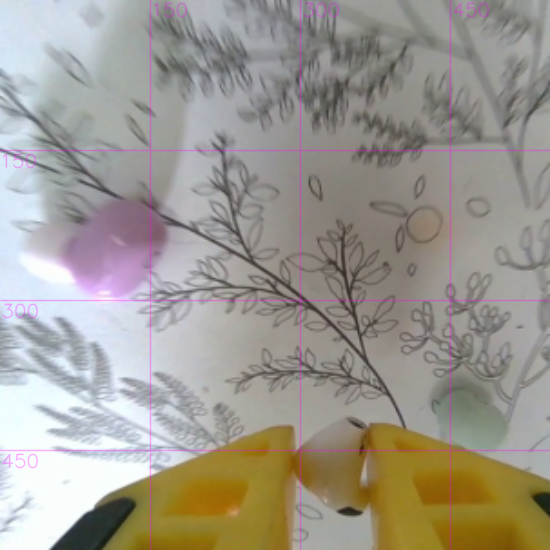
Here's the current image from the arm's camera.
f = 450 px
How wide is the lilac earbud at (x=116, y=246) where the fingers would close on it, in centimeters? 2.0 cm
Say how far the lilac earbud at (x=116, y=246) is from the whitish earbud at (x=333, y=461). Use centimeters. 5.7 cm
